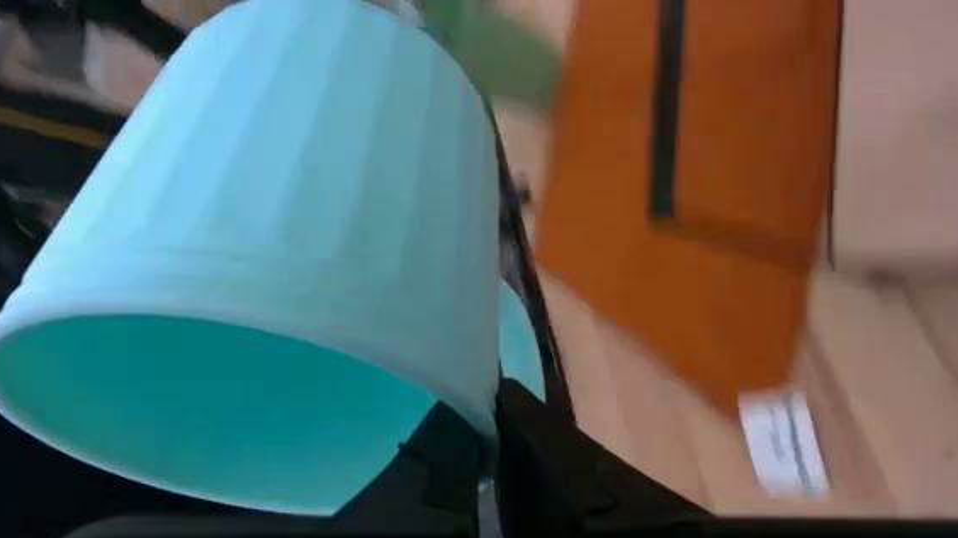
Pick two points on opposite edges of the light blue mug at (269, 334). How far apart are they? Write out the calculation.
Physical span ≈ 11.8 cm
Edges: (162, 487), (458, 67)
Span in the image = √((458 − 162)² + (487 − 67)²) = 514 px
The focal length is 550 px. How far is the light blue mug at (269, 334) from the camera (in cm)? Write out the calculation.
Distance = focal length × physical span ÷ span in the image = 550 × 11.8 ÷ 514 = 12.6 cm
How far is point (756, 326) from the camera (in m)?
0.324
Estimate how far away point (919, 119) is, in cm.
23.8
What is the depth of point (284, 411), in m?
0.138
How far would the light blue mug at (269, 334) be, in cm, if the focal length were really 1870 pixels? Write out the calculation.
Distance = focal length × physical span ÷ span in the image = 1870 × 11.8 ÷ 514 = 42.9 cm
